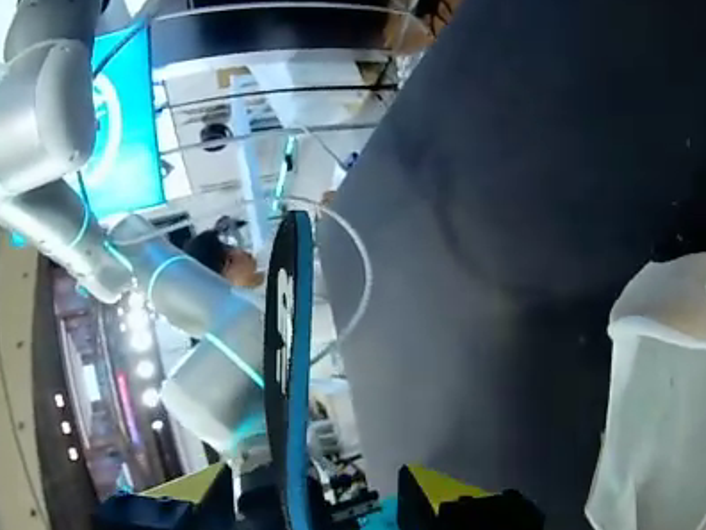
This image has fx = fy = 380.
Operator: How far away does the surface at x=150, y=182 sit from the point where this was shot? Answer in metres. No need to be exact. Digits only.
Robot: 1.17
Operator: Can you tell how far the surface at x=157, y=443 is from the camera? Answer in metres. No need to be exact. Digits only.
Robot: 5.49
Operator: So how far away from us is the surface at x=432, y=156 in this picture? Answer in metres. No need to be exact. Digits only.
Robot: 0.44
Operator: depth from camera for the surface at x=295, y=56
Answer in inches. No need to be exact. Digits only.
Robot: 67
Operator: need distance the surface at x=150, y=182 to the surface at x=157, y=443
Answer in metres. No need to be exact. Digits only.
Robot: 6.16
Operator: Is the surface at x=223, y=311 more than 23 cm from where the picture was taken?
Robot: yes
